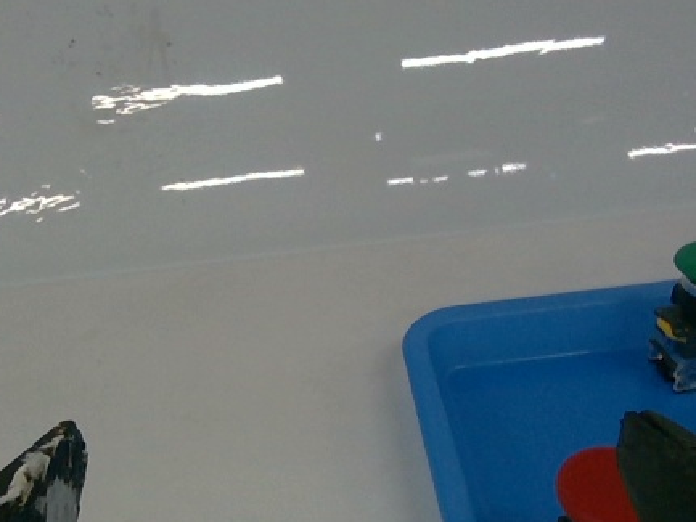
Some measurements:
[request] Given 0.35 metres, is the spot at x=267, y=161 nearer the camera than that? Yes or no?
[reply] No.
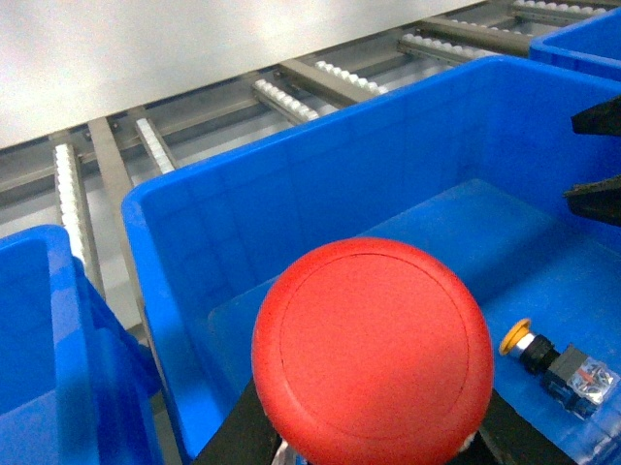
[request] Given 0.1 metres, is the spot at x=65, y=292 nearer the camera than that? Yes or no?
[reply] No.
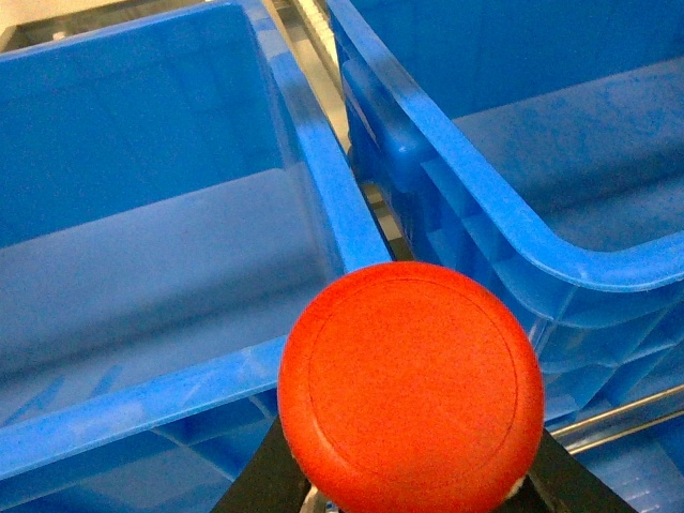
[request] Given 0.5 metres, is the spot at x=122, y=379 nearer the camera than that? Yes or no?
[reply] Yes.
